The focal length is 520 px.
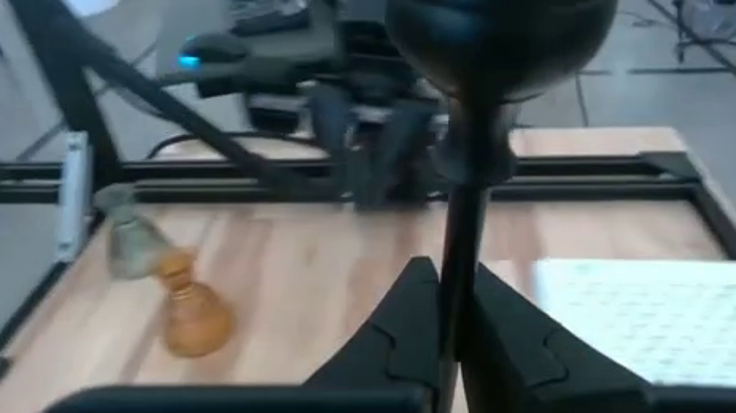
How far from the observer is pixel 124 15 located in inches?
129.91

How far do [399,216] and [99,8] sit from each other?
383.5 cm

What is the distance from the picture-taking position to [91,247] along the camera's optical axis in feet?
2.034

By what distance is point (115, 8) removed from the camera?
3.392 metres

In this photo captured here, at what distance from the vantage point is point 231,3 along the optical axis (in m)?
1.020

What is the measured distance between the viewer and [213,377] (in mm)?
465

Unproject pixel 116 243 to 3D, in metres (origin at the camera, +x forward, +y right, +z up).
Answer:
(0.568, -0.268, -0.040)

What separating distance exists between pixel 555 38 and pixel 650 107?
2717 mm

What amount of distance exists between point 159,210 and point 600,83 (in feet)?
8.280

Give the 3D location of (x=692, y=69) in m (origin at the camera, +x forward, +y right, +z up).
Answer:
(2.665, 1.767, 0.748)

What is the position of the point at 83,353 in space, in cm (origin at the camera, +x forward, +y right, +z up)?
(49.7, -26.4, -13.7)

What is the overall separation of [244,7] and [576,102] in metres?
1.905

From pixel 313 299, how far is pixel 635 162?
430 mm

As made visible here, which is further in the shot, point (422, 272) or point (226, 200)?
point (226, 200)

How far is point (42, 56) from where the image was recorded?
0.564 m

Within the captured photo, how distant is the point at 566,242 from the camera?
560mm

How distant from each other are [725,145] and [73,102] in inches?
94.32

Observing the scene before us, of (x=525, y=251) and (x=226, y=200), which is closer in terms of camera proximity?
(x=525, y=251)

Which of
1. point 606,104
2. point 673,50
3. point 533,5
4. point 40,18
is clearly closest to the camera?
point 533,5

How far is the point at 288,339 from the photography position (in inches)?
19.30

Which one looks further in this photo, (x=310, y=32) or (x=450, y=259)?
(x=310, y=32)

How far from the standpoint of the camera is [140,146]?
73.1 cm

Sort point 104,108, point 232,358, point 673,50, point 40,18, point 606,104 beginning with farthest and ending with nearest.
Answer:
1. point 673,50
2. point 606,104
3. point 104,108
4. point 40,18
5. point 232,358
